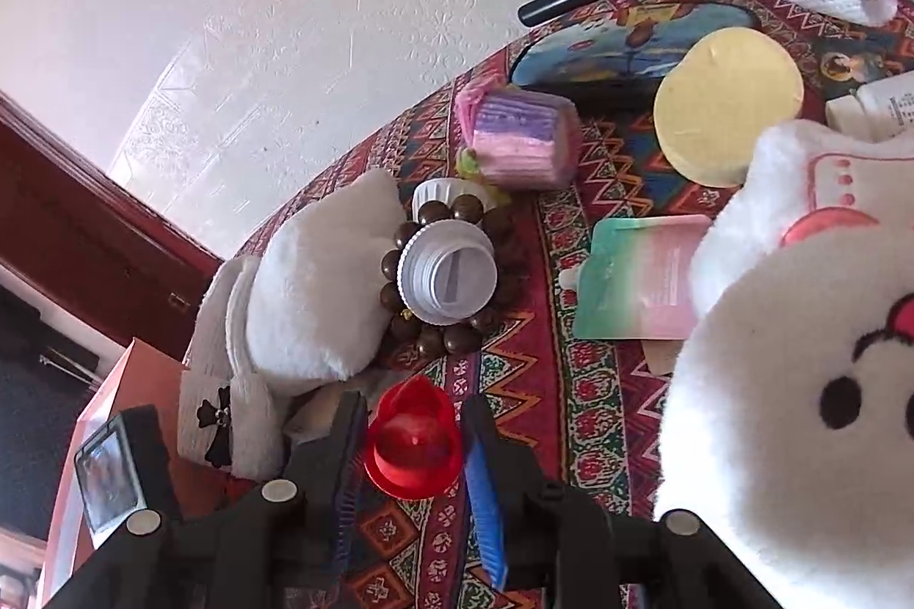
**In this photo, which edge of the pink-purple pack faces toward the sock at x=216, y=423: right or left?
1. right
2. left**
2. left

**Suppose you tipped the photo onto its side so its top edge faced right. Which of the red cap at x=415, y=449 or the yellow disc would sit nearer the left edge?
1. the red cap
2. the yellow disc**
1. the red cap

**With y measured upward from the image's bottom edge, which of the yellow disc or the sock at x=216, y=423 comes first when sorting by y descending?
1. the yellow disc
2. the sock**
1. the yellow disc

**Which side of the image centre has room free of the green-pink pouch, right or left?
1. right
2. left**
2. left

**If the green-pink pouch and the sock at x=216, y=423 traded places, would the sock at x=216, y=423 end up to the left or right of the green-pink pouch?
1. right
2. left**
1. right

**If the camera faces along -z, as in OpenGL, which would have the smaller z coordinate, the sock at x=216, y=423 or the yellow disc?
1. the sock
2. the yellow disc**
1. the sock

